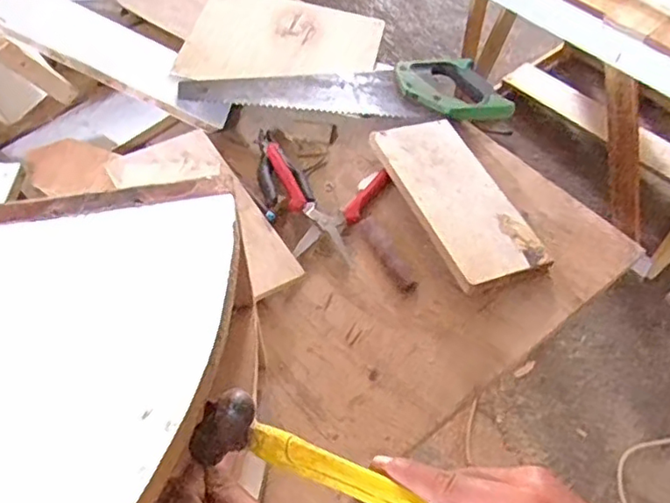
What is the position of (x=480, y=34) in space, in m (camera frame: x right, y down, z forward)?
(0.442, -0.658, 1.866)

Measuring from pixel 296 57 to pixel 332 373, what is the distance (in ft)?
1.61

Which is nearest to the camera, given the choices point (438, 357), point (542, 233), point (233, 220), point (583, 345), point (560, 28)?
point (233, 220)

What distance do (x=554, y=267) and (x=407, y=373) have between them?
0.21 m

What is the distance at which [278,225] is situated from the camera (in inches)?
28.33

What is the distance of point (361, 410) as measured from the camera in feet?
1.94

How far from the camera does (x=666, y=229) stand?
1.61 meters

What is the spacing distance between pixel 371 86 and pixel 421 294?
337 mm

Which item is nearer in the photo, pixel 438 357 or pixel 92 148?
pixel 438 357

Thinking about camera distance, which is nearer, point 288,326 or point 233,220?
point 233,220

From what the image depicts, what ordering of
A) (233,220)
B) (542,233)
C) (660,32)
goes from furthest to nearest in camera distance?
1. (660,32)
2. (542,233)
3. (233,220)

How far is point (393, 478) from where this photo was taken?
14.22 inches

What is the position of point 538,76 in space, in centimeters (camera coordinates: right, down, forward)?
(63.7, -54.7, 192.5)

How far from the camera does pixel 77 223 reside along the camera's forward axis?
1.202 feet

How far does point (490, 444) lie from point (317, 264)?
2.699 feet

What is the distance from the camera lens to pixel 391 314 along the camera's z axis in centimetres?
65.8

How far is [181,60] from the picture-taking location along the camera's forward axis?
84.9 cm

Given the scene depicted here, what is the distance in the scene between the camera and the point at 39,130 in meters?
0.79

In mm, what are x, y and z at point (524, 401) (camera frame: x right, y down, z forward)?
(421, 335, 1369)

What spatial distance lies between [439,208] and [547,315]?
6.56 inches

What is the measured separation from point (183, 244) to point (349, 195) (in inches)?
16.02

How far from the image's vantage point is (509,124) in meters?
1.80
